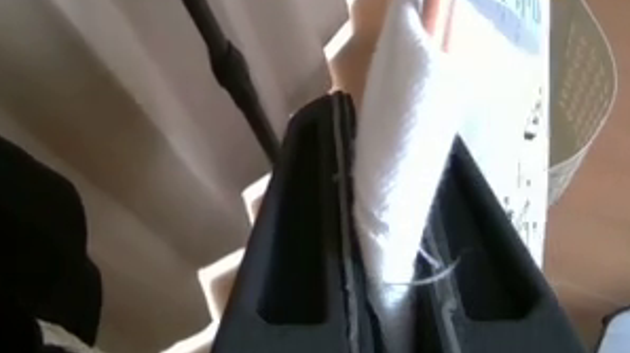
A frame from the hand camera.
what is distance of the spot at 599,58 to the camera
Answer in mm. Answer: 1159 millimeters.
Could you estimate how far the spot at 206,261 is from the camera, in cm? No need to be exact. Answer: 129 centimeters.
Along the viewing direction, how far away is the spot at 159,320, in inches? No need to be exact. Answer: 47 inches.
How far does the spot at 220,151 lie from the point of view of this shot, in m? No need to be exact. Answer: 1.19 meters.
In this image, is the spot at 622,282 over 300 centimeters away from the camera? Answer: No.
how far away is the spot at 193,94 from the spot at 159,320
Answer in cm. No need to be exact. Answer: 42 centimeters.
